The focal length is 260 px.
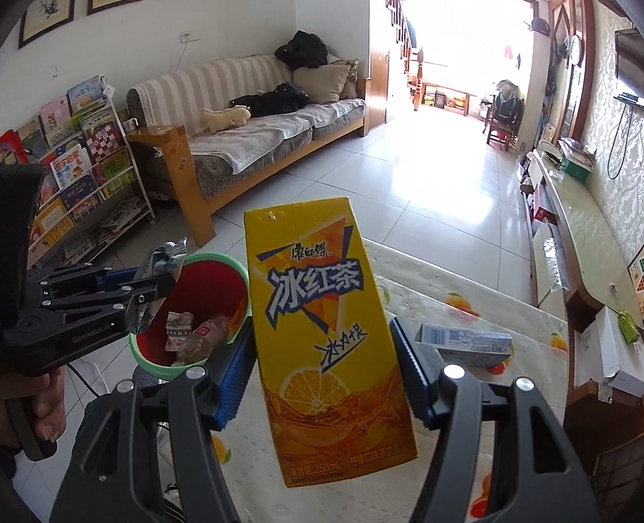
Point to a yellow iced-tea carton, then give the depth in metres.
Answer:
[322, 328], 0.099 metres

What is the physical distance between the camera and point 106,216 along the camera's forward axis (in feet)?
3.991

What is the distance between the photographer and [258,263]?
0.360 feet

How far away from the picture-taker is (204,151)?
3.562ft

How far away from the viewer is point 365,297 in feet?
0.343

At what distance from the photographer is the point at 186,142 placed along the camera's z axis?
86.8 cm

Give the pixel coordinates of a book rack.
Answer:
(75,160)

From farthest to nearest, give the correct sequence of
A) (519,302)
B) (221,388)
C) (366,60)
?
(366,60)
(519,302)
(221,388)

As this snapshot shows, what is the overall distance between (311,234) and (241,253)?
1083mm

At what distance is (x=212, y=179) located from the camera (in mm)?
1033

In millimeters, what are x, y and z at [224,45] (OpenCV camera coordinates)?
(-773, -1679, 1365)

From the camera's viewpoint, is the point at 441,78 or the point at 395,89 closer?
the point at 395,89

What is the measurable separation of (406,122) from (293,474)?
132.31 inches

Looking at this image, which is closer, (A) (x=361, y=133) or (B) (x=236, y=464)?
(B) (x=236, y=464)

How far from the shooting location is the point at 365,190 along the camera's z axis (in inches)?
59.40

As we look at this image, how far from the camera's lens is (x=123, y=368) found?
2.328 ft

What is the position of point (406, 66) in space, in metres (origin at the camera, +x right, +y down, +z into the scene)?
(1.120, -2.598, 2.578)

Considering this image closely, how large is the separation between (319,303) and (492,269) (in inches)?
48.83

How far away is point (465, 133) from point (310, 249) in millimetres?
3496
